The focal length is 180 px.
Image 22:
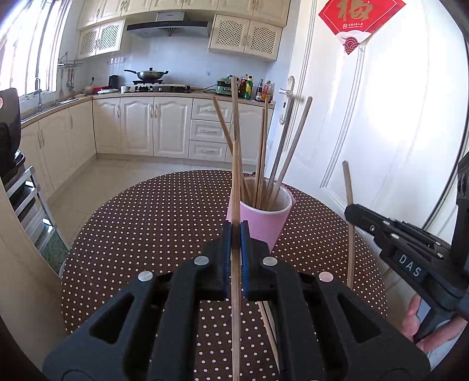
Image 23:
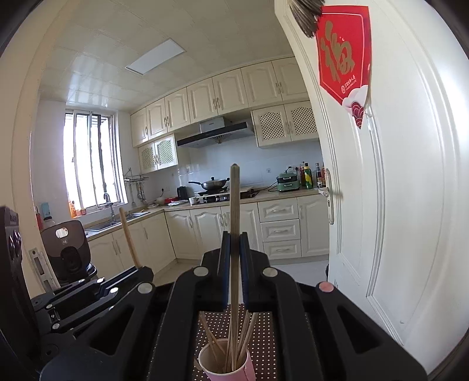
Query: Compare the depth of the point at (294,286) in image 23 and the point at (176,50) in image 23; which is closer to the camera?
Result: Closer: the point at (294,286) in image 23
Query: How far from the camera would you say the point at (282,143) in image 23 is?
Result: The camera is 1.927 metres from the point at (282,143) in image 23.
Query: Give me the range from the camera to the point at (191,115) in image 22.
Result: Somewhere near 1.655 metres.
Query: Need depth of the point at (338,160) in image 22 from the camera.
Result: Its depth is about 0.523 metres.
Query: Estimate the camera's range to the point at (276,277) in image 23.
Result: I'd estimate 0.072 metres.
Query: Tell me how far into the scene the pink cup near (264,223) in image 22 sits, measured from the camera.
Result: Estimated at 0.200 metres.
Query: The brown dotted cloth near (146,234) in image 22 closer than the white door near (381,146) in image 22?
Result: Yes.
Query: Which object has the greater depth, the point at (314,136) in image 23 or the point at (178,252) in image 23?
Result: My answer is the point at (178,252) in image 23.
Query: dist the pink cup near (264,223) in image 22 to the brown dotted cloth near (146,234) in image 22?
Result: Looks like 0.188 metres.
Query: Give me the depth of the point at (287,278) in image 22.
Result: The point at (287,278) in image 22 sits about 0.065 metres away.
